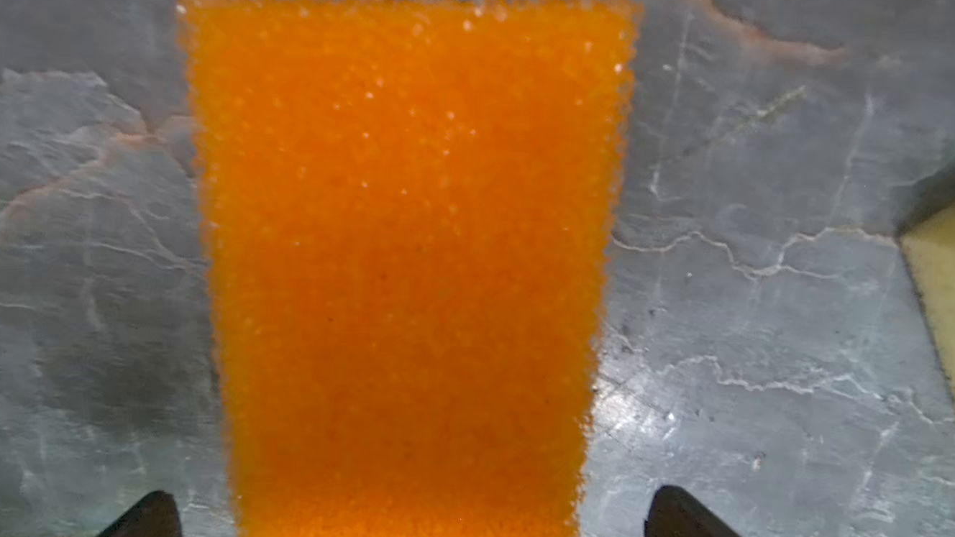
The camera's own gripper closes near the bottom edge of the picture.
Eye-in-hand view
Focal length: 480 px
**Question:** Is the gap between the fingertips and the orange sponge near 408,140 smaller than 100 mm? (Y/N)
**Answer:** Y

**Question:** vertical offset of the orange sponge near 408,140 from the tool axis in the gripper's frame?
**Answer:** 68 mm up

